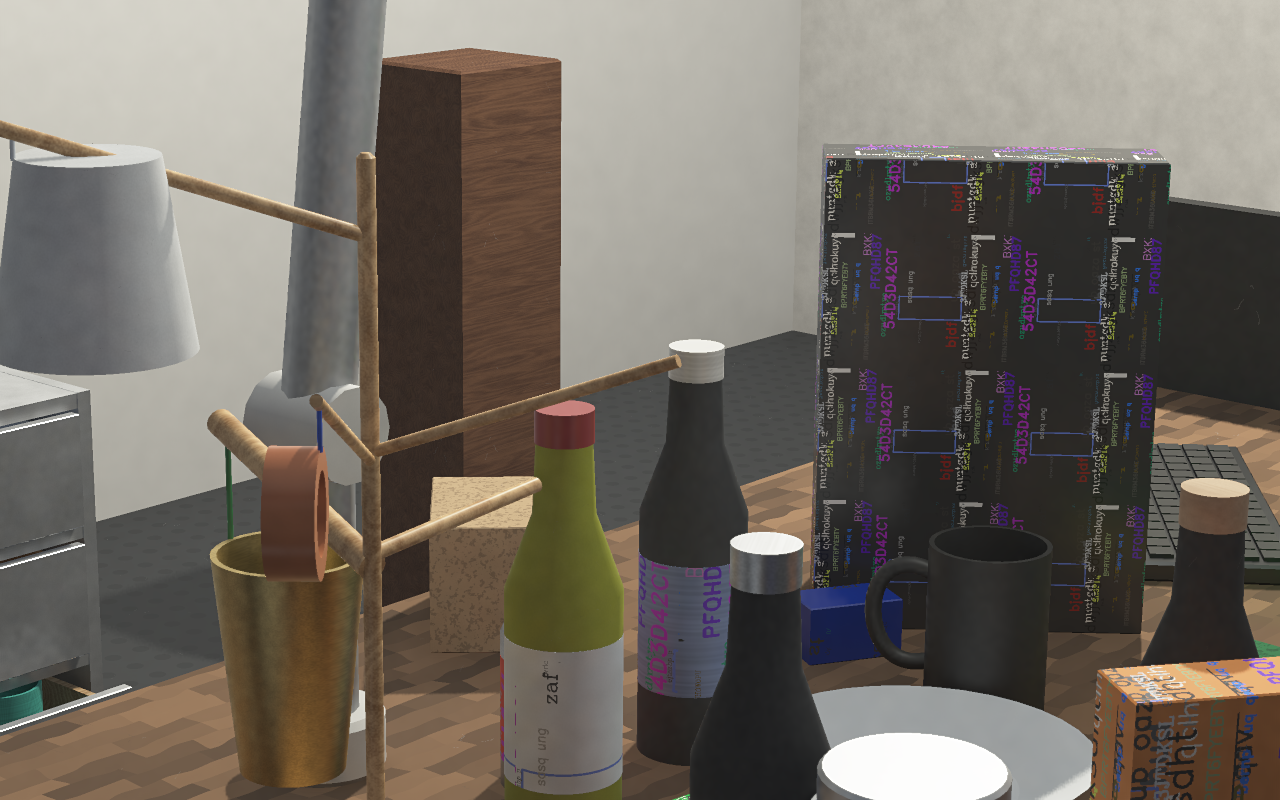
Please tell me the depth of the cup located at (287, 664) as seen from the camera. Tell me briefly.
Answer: About 1.19 metres from the camera.
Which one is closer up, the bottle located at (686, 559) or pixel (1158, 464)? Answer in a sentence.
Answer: The bottle located at (686, 559) is closer to the camera.
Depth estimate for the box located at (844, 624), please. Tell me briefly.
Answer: Around 1.57 metres.
